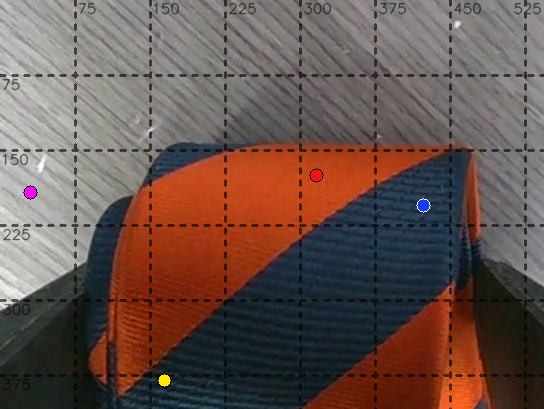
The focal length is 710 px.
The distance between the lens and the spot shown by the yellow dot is 10.6 cm.
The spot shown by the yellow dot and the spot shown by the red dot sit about 3.8 cm from each other.
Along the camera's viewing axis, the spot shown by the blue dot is 10.4 cm out.
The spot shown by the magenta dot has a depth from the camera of 14.8 cm.
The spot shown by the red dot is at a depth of 10.9 cm.
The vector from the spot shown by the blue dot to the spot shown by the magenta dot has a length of 8.4 cm.
